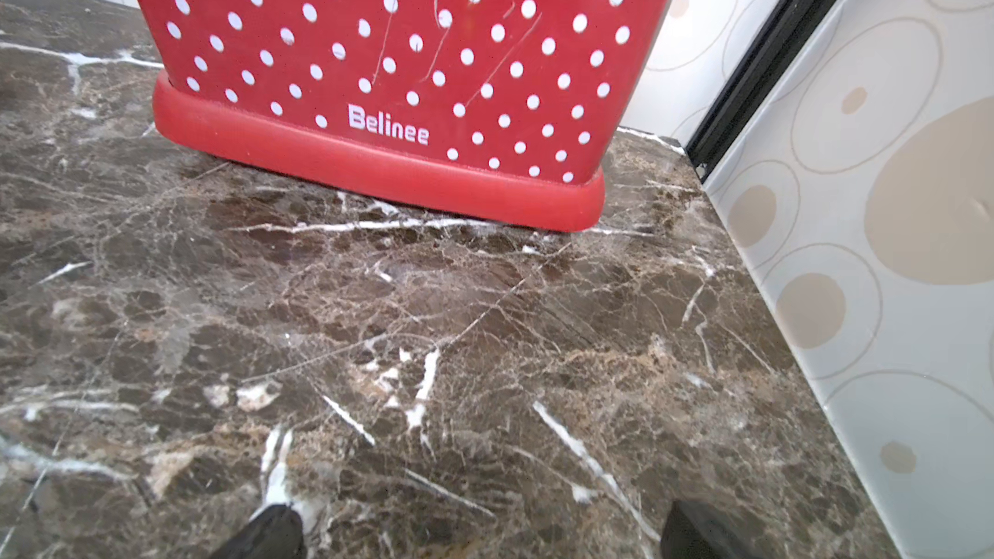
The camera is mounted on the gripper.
What's the distance between the gripper's fingertips and the red polka-dot toaster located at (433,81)? Roughly is fine.
The distance separating the red polka-dot toaster from the fingertips is 7 inches.
